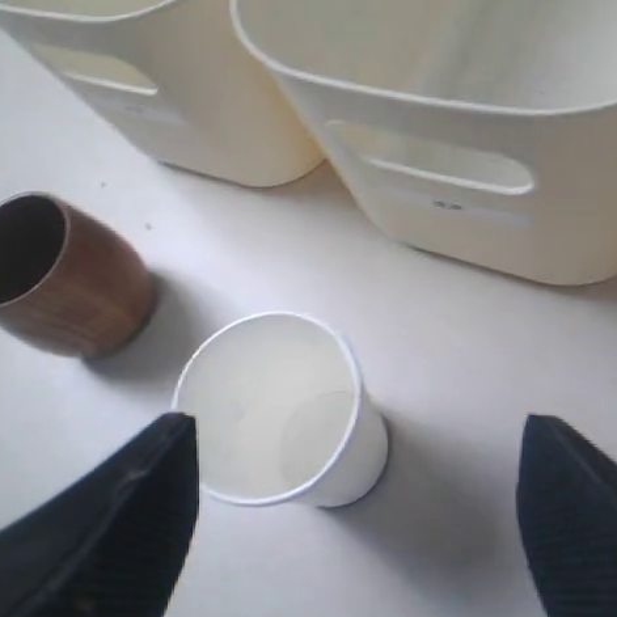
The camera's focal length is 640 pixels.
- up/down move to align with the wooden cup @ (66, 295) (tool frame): Down by 39mm
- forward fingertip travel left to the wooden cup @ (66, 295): 186mm
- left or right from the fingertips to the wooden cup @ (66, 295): Left
